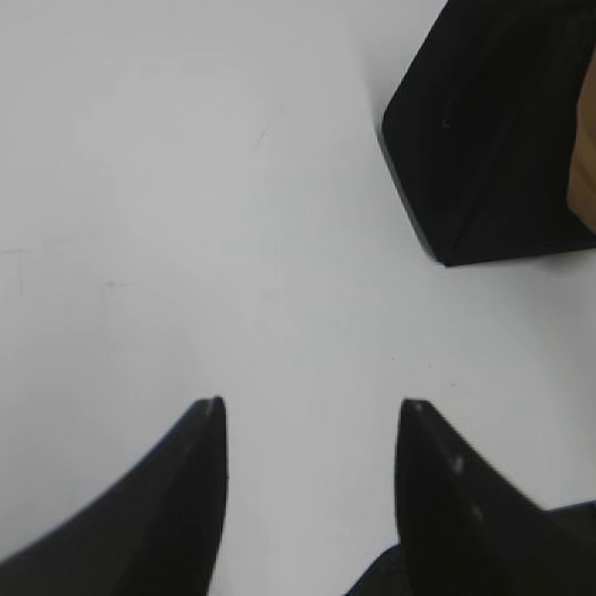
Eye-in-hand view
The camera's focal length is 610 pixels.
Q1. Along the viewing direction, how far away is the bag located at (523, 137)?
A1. approximately 35 centimeters

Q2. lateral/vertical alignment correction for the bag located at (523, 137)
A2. right 12 centimeters and up 3 centimeters

